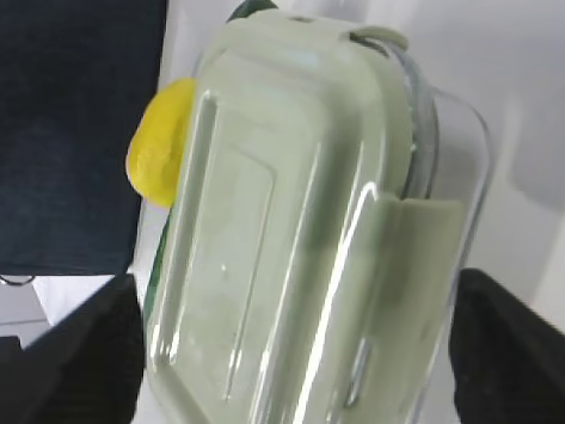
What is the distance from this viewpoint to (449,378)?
174 mm

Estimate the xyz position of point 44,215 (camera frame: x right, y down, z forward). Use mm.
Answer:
(-141, 2, 354)

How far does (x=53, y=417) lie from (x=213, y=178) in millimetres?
104

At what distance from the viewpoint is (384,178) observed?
0.395 feet

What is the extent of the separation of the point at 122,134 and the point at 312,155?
0.252 metres

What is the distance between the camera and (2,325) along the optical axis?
1.683 metres

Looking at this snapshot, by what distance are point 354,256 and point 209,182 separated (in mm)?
67

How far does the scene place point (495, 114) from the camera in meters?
0.161

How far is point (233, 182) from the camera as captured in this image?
166mm

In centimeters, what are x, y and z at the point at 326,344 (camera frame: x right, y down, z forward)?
(1.0, 3.0, 13.3)

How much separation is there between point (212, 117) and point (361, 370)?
8.7 centimetres

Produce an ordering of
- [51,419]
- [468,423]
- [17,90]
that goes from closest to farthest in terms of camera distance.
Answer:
[51,419], [468,423], [17,90]

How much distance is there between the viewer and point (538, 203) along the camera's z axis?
5.89 inches

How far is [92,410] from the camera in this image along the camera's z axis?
0.312 ft

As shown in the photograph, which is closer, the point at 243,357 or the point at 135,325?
the point at 135,325

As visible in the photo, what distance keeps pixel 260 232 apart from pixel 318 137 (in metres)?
0.034

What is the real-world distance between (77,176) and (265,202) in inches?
9.19

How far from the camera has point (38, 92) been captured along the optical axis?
1.067 feet

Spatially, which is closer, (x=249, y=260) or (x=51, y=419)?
(x=51, y=419)

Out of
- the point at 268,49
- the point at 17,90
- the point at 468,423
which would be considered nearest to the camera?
the point at 468,423

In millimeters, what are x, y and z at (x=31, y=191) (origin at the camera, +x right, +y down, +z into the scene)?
(-144, -12, 344)

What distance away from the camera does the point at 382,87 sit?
122mm

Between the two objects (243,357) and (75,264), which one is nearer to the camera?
(243,357)
